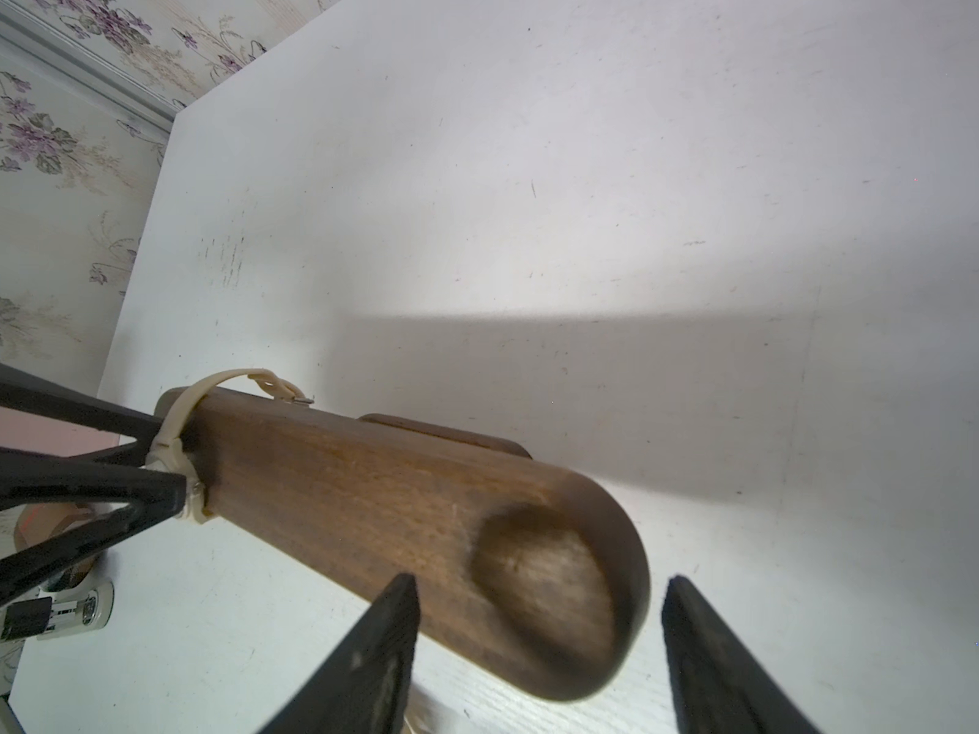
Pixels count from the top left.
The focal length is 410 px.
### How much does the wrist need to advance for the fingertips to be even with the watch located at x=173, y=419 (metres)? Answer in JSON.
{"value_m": 0.085}

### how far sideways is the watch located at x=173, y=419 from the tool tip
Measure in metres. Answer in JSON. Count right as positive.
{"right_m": -0.156}

